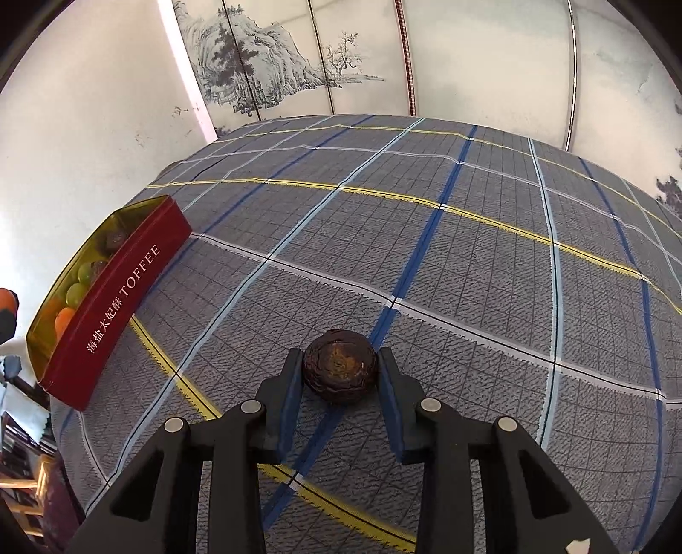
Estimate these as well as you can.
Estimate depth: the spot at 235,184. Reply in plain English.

Approximately 0.315 m.

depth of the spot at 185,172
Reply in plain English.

I'd estimate 0.446 m.

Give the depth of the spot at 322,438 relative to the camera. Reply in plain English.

The spot at 322,438 sits about 0.107 m away.

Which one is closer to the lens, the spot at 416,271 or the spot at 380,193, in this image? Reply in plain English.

The spot at 416,271 is nearer.

